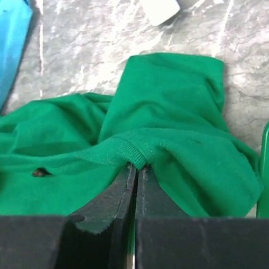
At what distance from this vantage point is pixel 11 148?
0.803ft

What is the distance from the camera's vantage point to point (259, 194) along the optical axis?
0.568ft

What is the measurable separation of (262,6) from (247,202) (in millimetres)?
179

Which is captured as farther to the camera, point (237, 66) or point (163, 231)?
point (237, 66)

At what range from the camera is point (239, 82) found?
0.804ft

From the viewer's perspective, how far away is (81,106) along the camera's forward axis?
26.1 cm

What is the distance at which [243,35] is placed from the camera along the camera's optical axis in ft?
0.801

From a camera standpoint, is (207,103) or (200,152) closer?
(200,152)

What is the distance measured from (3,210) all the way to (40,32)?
20.0cm

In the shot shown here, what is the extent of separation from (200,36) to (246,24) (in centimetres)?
4.2

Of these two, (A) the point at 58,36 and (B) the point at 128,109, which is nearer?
(B) the point at 128,109

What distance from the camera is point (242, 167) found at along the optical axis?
16.6cm

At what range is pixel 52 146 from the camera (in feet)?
0.813

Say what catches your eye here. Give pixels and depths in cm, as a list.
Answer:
- cloth (163, 105): 22.8 cm

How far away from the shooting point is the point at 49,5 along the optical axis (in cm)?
31.7

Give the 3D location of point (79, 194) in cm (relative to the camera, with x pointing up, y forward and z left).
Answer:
(-5.1, 23.2, 4.6)

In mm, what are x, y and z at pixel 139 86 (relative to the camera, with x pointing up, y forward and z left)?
(43, 246, -5)

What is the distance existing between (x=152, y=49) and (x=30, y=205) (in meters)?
0.187
